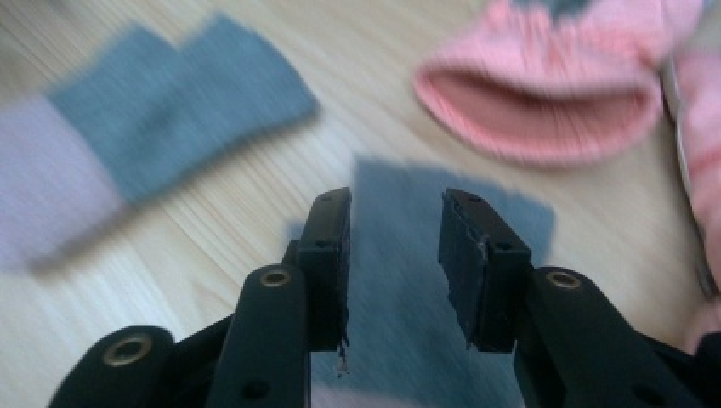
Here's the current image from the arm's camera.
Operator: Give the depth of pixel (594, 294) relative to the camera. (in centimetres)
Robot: 6.6 cm
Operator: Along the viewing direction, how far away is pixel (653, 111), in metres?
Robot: 0.150 m
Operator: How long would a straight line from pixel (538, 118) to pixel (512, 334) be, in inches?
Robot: 4.8 in
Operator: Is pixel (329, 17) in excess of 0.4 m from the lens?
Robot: no
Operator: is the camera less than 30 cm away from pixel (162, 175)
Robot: yes
